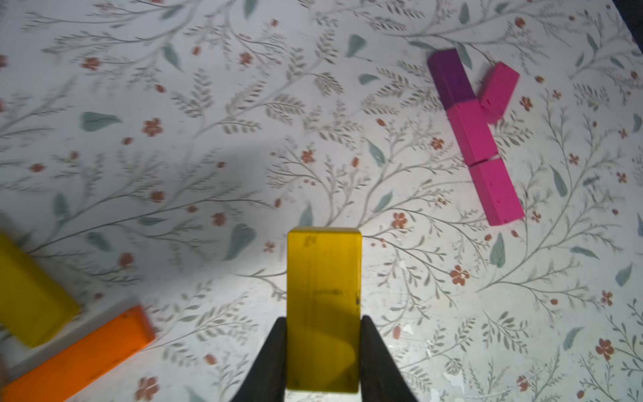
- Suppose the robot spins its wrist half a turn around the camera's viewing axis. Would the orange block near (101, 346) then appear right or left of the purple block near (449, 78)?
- Right.
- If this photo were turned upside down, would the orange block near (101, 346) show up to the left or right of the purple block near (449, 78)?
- Right.
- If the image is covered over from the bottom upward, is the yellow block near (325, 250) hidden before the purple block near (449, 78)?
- Yes.
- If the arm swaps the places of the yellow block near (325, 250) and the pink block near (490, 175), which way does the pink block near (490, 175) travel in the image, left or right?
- Left.
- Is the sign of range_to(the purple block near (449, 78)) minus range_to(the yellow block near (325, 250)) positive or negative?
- Positive.
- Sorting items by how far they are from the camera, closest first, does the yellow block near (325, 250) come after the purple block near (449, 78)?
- No.
